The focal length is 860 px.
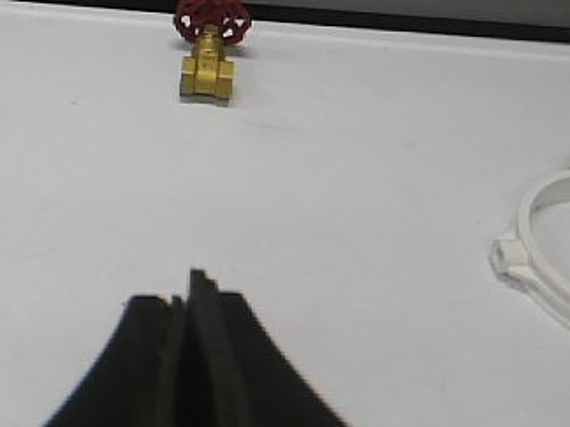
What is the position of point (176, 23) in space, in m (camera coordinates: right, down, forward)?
(-0.073, -0.129, 0.577)

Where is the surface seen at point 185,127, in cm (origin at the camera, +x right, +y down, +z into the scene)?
(-6.1, -5.3, 53.0)

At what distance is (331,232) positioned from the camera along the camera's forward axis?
48.4 cm

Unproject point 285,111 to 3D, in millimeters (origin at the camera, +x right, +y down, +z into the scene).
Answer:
(1, -66, 556)

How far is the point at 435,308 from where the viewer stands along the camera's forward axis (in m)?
0.457

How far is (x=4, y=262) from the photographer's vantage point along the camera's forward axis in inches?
16.89

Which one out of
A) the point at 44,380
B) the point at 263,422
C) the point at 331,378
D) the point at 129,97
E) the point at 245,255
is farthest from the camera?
the point at 129,97

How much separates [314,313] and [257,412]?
0.354 metres

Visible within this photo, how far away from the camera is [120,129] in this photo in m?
0.519

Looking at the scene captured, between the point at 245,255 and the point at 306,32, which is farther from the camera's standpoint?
the point at 306,32

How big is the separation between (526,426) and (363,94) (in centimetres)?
24.8

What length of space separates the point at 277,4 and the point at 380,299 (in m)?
0.268

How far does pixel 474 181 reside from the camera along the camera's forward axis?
1.752 ft

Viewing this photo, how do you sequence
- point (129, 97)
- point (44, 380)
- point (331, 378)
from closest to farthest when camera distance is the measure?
1. point (44, 380)
2. point (331, 378)
3. point (129, 97)

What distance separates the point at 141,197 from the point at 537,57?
12.79 inches

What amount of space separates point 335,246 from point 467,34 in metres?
0.256

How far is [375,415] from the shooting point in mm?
404

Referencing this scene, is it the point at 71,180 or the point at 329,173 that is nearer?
the point at 71,180

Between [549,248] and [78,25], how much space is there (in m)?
0.339

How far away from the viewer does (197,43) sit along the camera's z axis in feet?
1.838

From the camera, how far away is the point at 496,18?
64.8 centimetres

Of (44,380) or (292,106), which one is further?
(292,106)

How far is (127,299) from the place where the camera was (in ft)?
1.385
